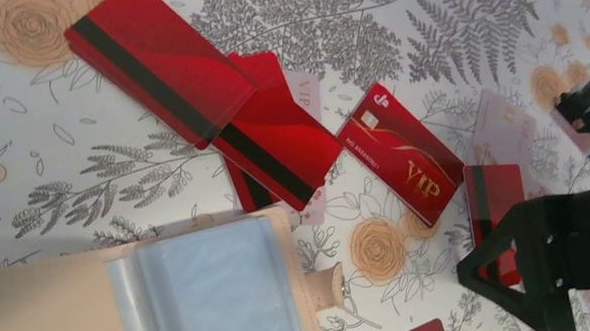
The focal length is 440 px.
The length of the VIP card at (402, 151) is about 8.8 centimeters.
